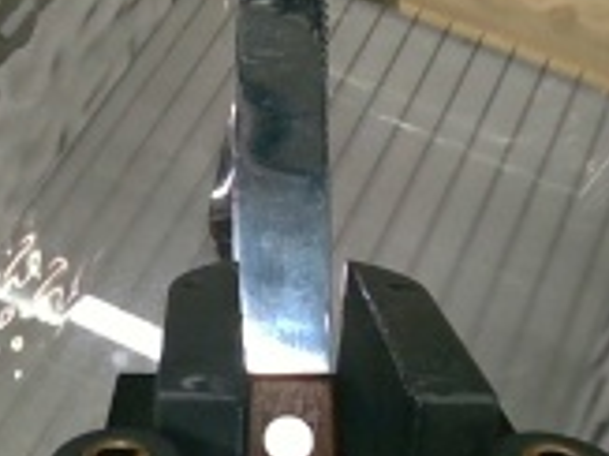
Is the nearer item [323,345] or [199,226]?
[323,345]

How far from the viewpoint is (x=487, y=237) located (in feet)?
0.730

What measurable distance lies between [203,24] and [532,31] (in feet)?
0.321

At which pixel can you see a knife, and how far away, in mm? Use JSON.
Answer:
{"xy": [278, 136], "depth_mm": 103}

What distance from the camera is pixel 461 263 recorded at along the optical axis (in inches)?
8.58

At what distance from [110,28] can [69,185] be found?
2.16 inches

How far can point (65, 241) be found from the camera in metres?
0.210

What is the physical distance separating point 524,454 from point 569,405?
0.140m

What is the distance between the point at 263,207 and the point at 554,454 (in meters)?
0.043

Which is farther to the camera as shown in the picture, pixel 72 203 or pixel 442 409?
pixel 72 203

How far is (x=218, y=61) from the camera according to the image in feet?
0.796

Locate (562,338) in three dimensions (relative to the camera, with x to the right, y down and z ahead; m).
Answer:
(0.064, 0.028, 0.211)

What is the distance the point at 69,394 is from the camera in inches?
7.56

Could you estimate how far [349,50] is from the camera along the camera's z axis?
248mm

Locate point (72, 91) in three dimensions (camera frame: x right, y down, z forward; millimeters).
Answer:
(-68, -40, 232)

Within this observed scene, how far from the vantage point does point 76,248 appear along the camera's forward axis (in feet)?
0.688

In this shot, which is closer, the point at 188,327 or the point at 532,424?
the point at 188,327

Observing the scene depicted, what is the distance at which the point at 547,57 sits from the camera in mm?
255
